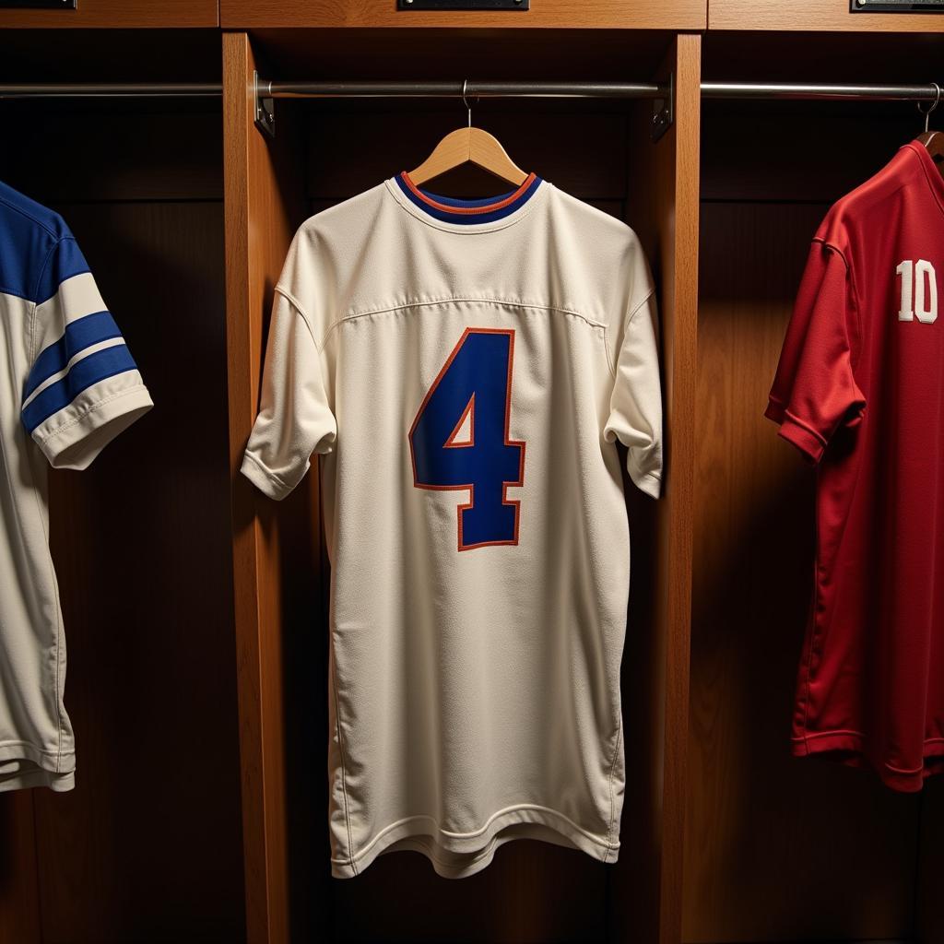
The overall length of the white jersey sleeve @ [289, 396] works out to 1 ft.
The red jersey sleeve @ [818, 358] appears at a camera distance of 4 ft.
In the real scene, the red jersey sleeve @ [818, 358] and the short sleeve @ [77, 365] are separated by 3 ft, point to point.
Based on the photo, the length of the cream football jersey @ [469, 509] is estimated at 3 ft.
